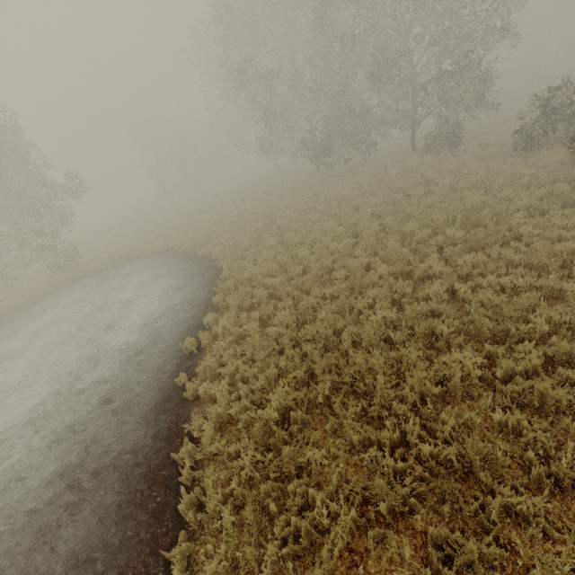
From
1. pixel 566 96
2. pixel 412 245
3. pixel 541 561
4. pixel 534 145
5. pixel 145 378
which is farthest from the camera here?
pixel 534 145

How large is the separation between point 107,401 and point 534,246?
12245mm

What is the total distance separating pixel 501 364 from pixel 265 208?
18064 mm

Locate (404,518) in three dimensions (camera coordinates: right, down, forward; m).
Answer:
(1.54, 3.04, 3.78)

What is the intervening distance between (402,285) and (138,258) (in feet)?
63.0

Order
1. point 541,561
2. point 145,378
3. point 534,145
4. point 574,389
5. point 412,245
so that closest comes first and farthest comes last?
point 541,561 → point 574,389 → point 145,378 → point 412,245 → point 534,145

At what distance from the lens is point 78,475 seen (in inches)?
232

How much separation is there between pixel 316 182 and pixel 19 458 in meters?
23.5

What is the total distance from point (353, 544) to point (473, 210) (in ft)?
36.8

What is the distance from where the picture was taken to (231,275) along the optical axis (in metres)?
12.0

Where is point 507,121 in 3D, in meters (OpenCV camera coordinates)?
(18.73, -14.13, 24.52)

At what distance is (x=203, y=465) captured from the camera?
17.2 feet

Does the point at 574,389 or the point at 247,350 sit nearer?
the point at 574,389

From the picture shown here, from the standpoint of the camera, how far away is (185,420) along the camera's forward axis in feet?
20.7

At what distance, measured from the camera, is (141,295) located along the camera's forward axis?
1417 centimetres

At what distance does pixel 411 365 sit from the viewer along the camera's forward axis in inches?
217

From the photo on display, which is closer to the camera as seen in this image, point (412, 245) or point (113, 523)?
point (113, 523)

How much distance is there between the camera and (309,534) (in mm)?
3812

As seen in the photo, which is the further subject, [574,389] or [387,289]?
[387,289]

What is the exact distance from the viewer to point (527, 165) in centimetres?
1286

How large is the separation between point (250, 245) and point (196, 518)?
41.7 ft

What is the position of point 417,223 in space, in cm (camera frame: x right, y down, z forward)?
(493, -244, 1091)
